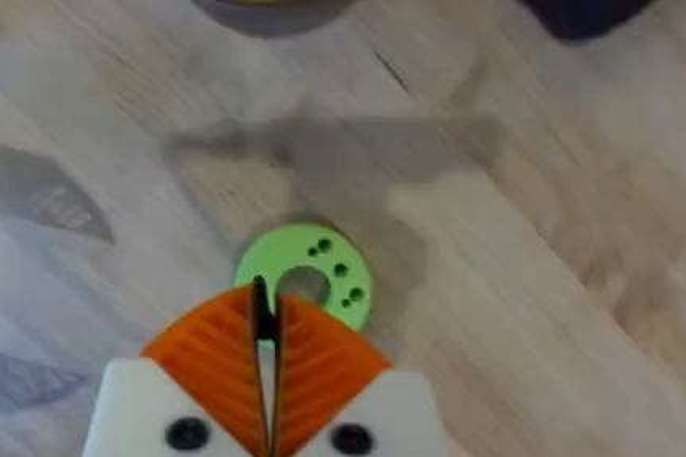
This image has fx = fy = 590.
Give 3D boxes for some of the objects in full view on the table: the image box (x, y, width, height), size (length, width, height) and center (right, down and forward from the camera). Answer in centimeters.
1. green plastic ring: [235, 224, 138, 107]; [8.9, 5.4, 1.9]; [-2.0, 2.4, 38.3] cm

